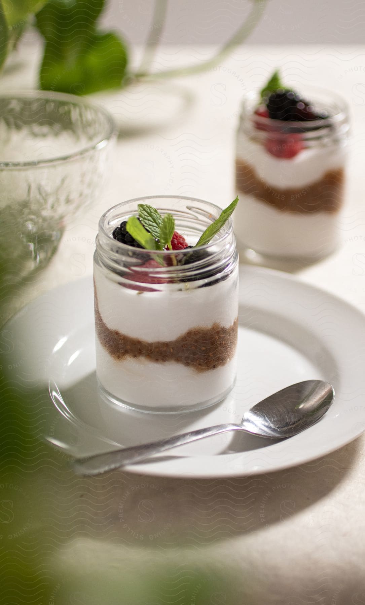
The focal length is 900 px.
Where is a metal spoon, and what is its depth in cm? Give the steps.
Pixel: (255, 421)
Edges: (75, 471), (333, 396)
Apparent size = √((333 - 75)² + (471 - 396)²) = 269 px
Real size ≈ 12.4 cm
Depth = focal length × real size / apparent size = 900 × 12.4 / 269 = 41.5 cm
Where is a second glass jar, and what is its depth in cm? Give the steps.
Pixel: (291, 180)
Edges: (280, 256), (305, 88)
Apparent size = √((305 - 280)² + (256 - 88)²) = 170 px
Real size ≈ 10.4 cm
Depth = focal length × real size / apparent size = 900 × 10.4 / 170 = 55.1 cm
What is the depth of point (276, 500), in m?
0.39
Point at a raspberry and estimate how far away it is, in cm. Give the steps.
Pixel: (284, 146)
Edges: (265, 147), (302, 145)
Apparent size = √((302 - 265)² + (147 - 145)²) = 37 px
Real size ≈ 2.2 cm
Depth = focal length × real size / apparent size = 900 × 2.2 / 37 = 53.5 cm
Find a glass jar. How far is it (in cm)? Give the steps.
Pixel: (166, 311)
Edges: (162, 411), (170, 197)
Apparent size = √((170 - 162)² + (411 - 197)²) = 214 px
Real size ≈ 10.1 cm
Depth = focal length × real size / apparent size = 900 × 10.1 / 214 = 42.5 cm
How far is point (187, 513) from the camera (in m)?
0.39
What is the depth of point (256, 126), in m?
0.54
